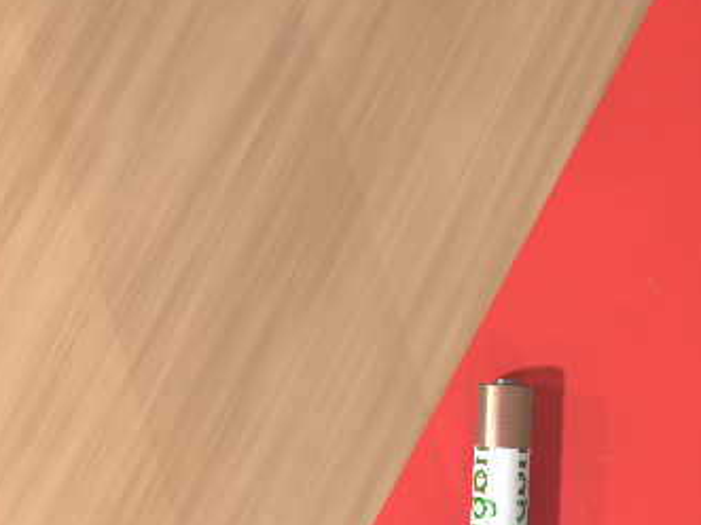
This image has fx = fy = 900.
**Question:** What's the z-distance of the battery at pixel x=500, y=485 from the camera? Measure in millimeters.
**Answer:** 221

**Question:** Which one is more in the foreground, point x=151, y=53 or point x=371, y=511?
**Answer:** point x=371, y=511

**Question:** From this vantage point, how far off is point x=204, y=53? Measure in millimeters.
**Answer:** 277

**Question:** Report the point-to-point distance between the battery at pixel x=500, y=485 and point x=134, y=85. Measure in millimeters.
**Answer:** 161

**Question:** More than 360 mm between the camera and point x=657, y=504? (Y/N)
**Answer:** N

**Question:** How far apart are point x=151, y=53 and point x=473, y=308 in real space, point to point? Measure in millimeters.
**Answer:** 126

